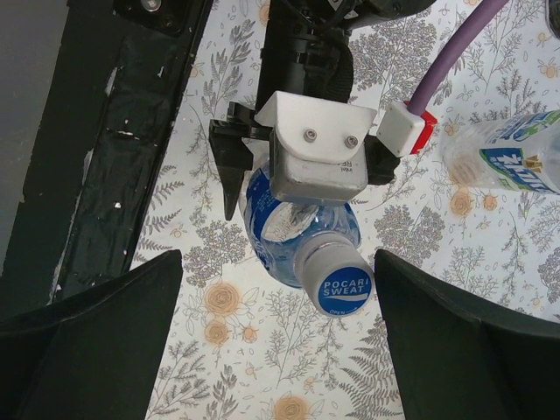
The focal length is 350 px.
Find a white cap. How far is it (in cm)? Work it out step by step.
Location: (333, 273)
Opposite edges: (311, 239), (357, 309)
Size in pixels = √((357 - 311)² + (309 - 239)²) = 84 px
Physical size ≈ 3.7 cm
Depth = focal length × physical size / size in pixels = 350 × 3.7 / 84 = 15.4 cm
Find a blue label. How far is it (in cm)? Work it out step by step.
Location: (345, 290)
Opposite edges: (325, 310), (364, 271)
Size in pixels = √((364 - 325)² + (310 - 271)²) = 55 px
Physical size ≈ 2.4 cm
Depth = focal length × physical size / size in pixels = 350 × 2.4 / 55 = 15.3 cm
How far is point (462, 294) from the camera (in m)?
0.094
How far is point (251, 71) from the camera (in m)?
0.368
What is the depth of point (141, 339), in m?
0.106
